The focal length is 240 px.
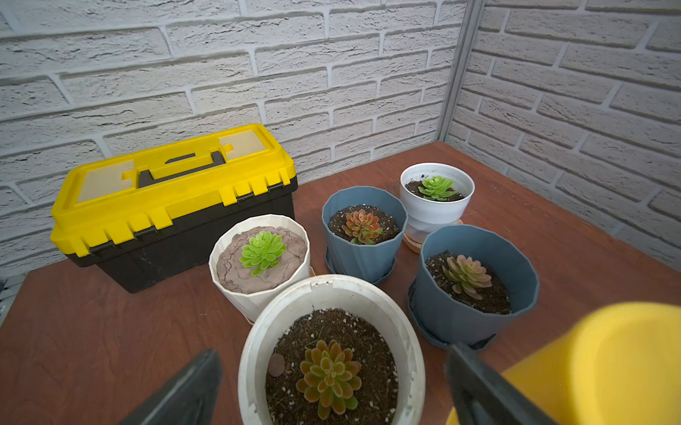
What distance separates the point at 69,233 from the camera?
32.7cm

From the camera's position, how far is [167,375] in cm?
34.2

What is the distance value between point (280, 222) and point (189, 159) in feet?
0.658

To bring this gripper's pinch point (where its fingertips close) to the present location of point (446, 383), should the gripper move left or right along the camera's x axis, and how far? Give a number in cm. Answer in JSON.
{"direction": "right", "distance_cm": 15.1}

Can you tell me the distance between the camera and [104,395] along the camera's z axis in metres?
0.327

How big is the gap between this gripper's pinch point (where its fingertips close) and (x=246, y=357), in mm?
167

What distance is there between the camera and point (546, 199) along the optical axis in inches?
25.14

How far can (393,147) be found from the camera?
2.649 feet

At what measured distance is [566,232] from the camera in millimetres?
516

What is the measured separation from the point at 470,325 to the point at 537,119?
1.964 feet

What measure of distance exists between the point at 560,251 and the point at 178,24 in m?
0.818

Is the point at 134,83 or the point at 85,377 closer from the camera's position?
the point at 85,377

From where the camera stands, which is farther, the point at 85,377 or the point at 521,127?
the point at 521,127

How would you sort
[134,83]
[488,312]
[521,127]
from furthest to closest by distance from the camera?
[521,127] > [134,83] > [488,312]

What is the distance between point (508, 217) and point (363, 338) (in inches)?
19.08

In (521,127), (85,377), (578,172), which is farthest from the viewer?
(521,127)

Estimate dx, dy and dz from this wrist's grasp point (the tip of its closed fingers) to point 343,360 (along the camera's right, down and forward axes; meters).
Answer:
(0.008, 0.085, 0.151)

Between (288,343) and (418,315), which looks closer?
(288,343)

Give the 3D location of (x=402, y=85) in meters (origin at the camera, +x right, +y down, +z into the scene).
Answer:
(0.196, -0.366, 0.694)

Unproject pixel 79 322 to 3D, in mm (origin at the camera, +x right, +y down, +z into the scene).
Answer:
(-432, 163, 403)

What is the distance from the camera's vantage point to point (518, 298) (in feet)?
0.993

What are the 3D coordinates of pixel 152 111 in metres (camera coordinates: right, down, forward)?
(-0.350, -0.195, 0.459)

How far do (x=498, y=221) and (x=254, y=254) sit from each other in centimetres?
53.3

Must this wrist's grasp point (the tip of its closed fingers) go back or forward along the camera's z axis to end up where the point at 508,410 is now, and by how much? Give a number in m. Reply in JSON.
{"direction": "back", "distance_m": 0.033}

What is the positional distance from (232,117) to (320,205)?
0.277 meters

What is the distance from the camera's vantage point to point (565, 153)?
22.74 inches

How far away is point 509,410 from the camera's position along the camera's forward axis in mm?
62
